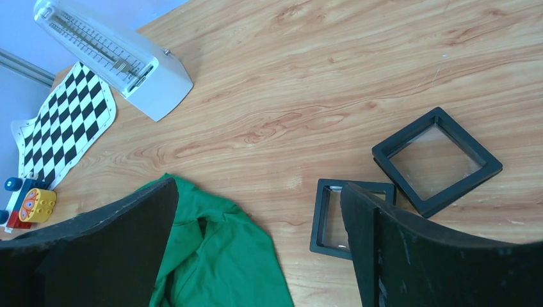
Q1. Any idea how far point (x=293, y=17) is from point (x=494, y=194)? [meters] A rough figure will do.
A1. ~0.32m

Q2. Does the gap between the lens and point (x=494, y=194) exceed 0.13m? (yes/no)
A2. yes

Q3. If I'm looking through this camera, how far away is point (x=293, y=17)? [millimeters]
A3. I'd say 394mm.

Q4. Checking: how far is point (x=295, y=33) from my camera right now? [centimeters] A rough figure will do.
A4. Depth: 38cm.

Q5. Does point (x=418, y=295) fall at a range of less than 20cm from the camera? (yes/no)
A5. yes

